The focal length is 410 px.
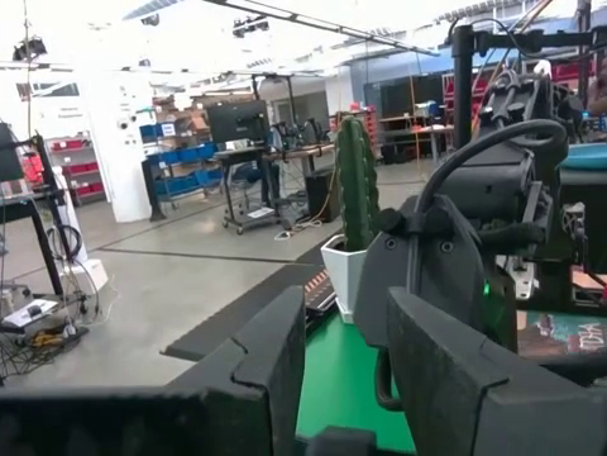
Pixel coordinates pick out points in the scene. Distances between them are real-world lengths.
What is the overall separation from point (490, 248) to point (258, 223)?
15.095 feet

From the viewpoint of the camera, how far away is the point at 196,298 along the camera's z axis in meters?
3.087

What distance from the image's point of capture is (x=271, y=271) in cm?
342.9

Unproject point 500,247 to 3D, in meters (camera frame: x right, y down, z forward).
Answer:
(0.125, 0.013, 0.258)

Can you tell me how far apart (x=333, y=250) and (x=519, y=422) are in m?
0.656

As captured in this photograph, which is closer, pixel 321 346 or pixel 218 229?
pixel 321 346

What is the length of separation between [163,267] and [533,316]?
11.891 ft

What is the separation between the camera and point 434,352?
0.073 metres

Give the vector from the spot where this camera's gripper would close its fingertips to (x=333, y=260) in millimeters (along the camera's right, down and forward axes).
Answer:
(39, 35, 595)

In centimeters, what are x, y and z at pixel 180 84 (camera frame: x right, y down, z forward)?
(-169.6, -197.4, 566.4)

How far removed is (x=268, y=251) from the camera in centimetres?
390.9

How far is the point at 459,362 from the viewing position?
64 mm

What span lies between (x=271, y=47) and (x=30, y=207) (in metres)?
3.880

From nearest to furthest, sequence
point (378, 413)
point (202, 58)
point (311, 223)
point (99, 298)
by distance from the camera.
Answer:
1. point (378, 413)
2. point (99, 298)
3. point (311, 223)
4. point (202, 58)

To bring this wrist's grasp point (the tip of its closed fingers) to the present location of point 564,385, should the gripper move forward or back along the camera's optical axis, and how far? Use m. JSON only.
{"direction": "back", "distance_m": 0.053}

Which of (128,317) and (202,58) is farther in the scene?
(202,58)

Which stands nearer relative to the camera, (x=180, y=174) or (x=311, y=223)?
(x=311, y=223)

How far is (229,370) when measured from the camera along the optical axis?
62 millimetres

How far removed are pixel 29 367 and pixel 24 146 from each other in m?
1.462

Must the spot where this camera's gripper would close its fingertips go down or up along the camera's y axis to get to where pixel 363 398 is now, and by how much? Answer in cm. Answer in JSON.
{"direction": "down", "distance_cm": 20.3}

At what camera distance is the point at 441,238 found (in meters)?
0.212

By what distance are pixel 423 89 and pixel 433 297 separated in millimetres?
6073

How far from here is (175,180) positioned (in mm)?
5651

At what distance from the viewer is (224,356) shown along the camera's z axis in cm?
6.7

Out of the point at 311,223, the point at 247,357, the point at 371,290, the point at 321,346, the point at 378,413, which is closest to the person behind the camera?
the point at 247,357

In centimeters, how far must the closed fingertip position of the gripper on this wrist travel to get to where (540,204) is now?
22.1

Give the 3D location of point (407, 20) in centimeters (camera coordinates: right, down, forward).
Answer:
(138.2, -273.7, 540.9)
